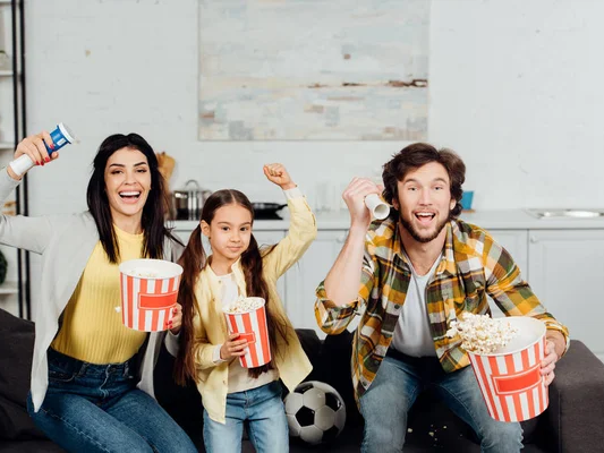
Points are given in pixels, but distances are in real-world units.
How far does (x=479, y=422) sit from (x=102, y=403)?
1.03 metres

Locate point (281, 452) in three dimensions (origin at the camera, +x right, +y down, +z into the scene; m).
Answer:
(-0.05, 0.60, 2.35)

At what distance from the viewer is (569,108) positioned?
472cm

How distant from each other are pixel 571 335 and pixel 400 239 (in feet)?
6.92

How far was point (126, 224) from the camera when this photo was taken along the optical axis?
2441mm

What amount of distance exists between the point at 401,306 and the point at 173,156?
98.5 inches

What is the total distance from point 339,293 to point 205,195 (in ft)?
7.62

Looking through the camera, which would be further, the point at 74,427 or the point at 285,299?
the point at 285,299

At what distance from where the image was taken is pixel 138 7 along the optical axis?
4.63 m

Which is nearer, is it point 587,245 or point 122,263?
point 122,263

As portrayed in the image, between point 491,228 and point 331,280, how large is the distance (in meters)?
2.12

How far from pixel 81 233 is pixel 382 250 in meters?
0.84

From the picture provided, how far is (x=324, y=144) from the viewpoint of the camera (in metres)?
4.72

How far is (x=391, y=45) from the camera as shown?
4.65 meters

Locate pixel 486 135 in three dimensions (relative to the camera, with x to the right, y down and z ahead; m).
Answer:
(0.99, -0.49, 4.73)

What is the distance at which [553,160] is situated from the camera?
4.75m

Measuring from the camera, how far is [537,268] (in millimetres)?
4262

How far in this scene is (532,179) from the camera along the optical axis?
4.77 meters

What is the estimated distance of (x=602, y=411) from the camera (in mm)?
2425

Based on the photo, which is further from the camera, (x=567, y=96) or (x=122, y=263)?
(x=567, y=96)

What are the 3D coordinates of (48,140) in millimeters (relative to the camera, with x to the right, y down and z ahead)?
(-628, -212, 2169)
